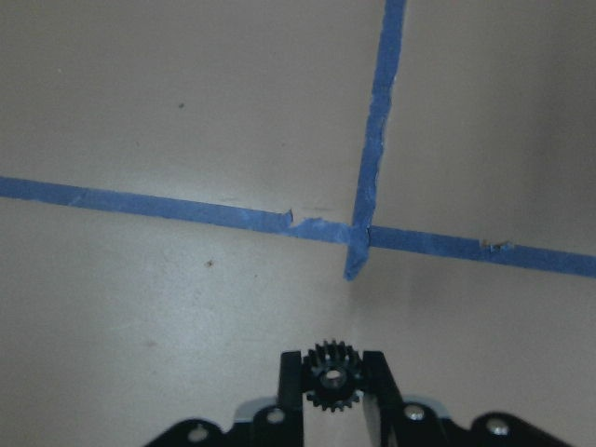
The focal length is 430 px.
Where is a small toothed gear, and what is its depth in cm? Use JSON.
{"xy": [331, 365], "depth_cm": 14.5}
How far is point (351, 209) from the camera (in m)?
0.205
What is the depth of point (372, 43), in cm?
19.7
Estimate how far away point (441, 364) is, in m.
0.209
